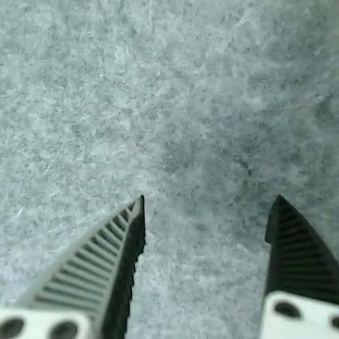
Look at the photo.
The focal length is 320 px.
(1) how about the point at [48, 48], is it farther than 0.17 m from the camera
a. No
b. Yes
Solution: a.
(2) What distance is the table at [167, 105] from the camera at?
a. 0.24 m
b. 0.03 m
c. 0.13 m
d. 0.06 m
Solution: c.
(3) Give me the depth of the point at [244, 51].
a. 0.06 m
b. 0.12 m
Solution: b.
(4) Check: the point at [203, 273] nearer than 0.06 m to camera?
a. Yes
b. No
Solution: b.
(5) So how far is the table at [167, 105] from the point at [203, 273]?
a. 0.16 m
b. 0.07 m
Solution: b.
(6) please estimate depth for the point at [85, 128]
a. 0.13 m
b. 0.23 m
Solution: a.
